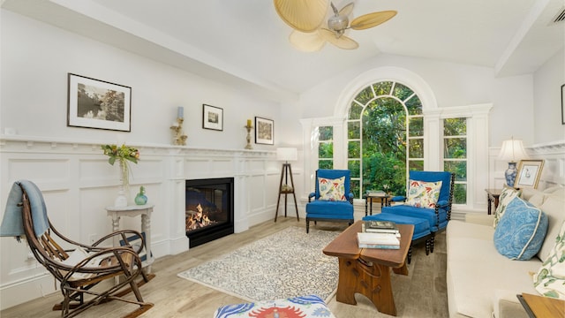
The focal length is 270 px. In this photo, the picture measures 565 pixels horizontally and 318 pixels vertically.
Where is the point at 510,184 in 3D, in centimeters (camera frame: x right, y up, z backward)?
(304, -33, -363)

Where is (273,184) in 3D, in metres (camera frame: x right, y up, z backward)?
(-0.19, -0.50, -5.47)

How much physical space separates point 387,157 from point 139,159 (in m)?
4.03

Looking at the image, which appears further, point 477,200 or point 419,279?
point 477,200

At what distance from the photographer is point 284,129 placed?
19.1 feet

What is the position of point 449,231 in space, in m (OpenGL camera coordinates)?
(1.72, -0.75, -2.80)

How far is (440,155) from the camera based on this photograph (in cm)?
454

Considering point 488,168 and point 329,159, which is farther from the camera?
point 329,159

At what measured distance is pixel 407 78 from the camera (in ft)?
15.5

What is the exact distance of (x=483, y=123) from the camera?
4.18 meters

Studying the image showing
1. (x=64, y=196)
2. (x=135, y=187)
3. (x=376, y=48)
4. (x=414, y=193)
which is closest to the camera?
(x=64, y=196)

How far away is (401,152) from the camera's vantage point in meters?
4.89

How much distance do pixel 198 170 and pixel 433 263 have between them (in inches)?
124

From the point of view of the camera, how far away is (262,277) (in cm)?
267

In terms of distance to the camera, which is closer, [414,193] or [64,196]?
[64,196]

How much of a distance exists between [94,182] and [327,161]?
3915 mm

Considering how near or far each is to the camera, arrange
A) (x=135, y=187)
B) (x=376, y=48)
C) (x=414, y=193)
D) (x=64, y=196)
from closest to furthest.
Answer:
(x=64, y=196) < (x=135, y=187) < (x=414, y=193) < (x=376, y=48)

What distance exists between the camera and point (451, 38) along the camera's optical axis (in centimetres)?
360

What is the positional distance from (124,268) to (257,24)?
294 centimetres

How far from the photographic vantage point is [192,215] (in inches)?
151

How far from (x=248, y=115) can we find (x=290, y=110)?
45.1 inches

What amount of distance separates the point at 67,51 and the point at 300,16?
7.28ft

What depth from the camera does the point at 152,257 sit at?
284 centimetres
